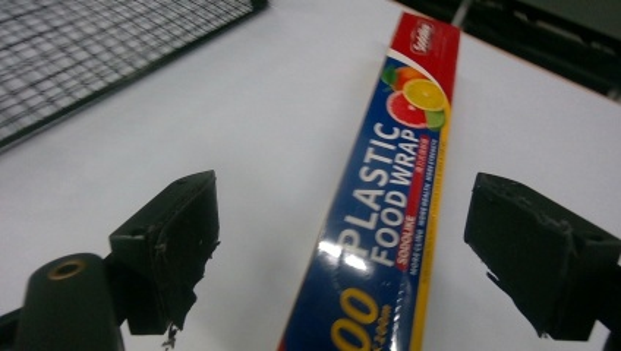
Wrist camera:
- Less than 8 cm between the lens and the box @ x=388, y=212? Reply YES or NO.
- NO
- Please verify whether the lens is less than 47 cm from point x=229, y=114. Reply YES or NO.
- YES
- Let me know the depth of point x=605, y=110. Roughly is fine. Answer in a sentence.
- The depth is 31 cm.
